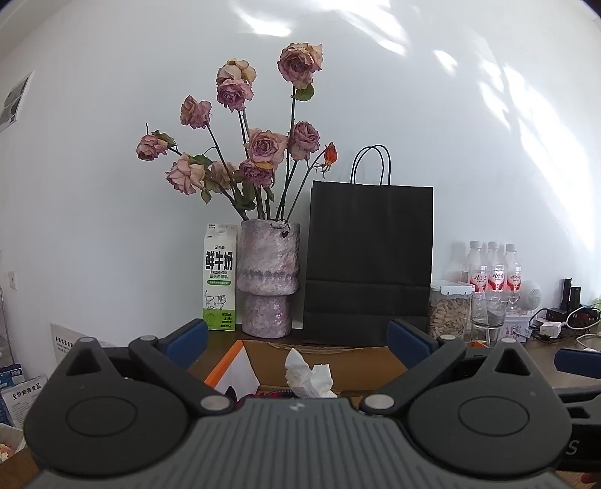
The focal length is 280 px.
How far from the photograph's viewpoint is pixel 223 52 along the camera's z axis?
2.155 feet

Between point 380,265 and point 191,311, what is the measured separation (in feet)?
1.590

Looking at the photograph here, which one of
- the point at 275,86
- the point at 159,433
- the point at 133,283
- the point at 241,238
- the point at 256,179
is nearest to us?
the point at 159,433

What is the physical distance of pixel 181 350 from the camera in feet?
0.360

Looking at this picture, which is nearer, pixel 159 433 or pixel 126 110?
pixel 159 433

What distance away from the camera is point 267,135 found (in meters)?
0.442

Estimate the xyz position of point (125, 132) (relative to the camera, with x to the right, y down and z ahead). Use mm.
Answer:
(-538, -370, 694)

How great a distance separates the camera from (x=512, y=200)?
0.595 m

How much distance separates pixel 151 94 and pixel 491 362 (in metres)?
0.957

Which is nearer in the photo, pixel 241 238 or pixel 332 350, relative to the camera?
pixel 332 350

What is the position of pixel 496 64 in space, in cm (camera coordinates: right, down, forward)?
(63.9, -60.5, 58.1)

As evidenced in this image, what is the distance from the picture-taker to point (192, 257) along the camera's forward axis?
2.241ft

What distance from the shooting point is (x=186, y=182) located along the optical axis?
45.6 centimetres

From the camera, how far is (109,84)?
0.695 m

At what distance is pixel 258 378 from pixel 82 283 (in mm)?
773

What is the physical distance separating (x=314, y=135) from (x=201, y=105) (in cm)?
22.8

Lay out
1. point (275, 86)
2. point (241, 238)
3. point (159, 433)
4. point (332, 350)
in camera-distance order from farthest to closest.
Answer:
point (275, 86) → point (241, 238) → point (332, 350) → point (159, 433)

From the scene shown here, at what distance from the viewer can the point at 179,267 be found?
2.256ft

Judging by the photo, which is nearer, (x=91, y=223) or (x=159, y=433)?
(x=159, y=433)

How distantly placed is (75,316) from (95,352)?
994mm

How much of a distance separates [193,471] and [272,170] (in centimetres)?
47.5

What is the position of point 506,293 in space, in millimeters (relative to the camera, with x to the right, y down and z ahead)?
(520, 106, 557)

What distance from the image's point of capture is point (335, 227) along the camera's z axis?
0.547 meters
